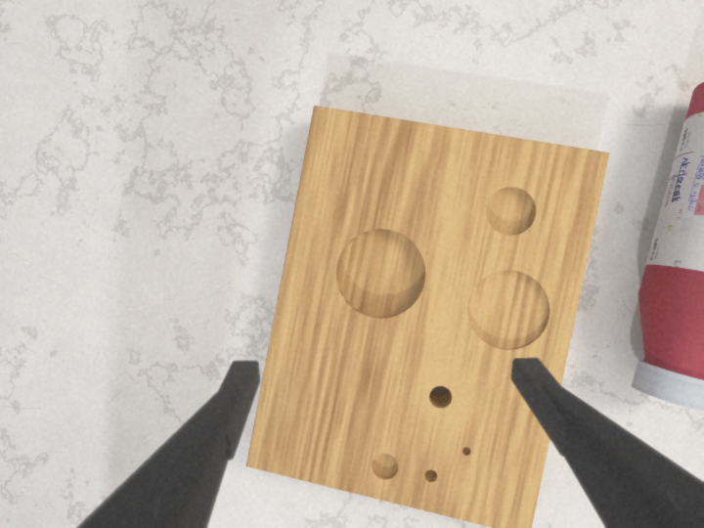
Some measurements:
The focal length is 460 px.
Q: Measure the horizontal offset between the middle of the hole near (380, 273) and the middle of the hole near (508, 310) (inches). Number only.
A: 2.5
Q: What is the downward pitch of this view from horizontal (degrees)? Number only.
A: 84
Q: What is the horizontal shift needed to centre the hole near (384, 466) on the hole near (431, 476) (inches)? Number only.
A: 0.9
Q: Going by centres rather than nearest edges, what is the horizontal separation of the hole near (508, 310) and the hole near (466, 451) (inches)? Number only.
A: 2.8
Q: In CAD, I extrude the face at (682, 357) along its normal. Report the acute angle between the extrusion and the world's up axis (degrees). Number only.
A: 32
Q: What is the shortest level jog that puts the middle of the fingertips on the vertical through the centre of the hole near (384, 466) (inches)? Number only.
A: 2.8
